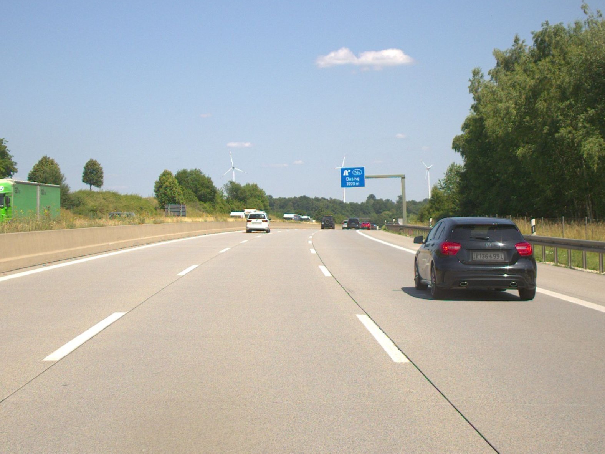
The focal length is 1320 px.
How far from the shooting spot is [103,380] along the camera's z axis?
38.1ft

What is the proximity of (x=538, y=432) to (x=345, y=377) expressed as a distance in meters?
3.06

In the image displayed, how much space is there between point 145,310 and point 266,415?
9.74m

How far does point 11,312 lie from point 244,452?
1107 centimetres

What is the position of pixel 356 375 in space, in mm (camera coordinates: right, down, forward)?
(510, 1378, 12338)

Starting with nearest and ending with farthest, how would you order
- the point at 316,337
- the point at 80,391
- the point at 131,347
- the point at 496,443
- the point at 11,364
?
the point at 496,443 → the point at 80,391 → the point at 11,364 → the point at 131,347 → the point at 316,337

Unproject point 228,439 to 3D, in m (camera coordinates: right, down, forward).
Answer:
(-0.49, 1.40, 8.70)

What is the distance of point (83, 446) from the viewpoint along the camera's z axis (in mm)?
8428

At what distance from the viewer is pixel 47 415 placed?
9757mm

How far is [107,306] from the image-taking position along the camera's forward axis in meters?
20.0

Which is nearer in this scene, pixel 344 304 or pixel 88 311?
pixel 88 311

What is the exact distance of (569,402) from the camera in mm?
10687

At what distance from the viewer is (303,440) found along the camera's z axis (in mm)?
8751

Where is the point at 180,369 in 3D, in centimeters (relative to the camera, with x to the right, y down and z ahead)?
(-115, 134, 1243)

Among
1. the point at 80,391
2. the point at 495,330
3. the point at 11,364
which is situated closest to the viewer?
the point at 80,391

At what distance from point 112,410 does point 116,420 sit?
0.38m

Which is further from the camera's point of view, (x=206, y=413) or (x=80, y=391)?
(x=80, y=391)

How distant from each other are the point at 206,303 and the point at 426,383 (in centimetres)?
991

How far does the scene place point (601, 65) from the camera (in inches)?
2904

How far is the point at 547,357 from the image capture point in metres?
14.0

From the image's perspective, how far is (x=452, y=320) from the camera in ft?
60.7

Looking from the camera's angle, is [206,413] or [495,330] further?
[495,330]

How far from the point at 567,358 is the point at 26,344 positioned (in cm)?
587
